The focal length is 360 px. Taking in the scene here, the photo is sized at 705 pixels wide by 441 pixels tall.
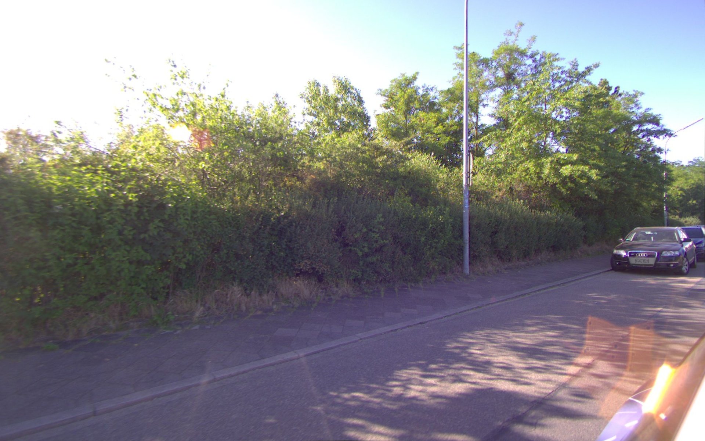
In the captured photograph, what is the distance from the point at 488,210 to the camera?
1173cm

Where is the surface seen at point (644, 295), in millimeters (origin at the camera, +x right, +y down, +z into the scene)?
(6169, 1574, 7571)

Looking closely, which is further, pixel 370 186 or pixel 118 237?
pixel 370 186

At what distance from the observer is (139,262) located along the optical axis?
5.29 metres

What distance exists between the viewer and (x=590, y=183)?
1490 cm

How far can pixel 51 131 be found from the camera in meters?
6.03

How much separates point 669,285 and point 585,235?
9063 millimetres

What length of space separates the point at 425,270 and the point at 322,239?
3.24m

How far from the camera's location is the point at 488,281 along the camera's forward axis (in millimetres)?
9070

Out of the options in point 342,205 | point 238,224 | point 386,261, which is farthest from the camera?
point 386,261

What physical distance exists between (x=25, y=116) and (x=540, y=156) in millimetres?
17391

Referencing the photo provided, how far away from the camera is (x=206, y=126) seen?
5.83m

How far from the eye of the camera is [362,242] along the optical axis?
7.56m

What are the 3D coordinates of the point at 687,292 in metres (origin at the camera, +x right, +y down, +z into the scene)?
(7.30, 1.57, 7.84)

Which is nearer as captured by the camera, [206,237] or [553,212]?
[206,237]

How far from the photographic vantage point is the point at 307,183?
8.70m

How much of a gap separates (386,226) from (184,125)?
14.8ft

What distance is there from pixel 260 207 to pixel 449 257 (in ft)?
17.3

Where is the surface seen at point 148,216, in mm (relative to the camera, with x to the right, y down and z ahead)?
(-2837, -2, 5189)

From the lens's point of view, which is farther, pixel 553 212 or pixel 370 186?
pixel 553 212

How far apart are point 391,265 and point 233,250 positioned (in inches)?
153

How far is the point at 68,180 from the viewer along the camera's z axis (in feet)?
17.0

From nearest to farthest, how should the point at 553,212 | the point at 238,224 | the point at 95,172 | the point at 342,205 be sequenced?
the point at 95,172 → the point at 238,224 → the point at 342,205 → the point at 553,212
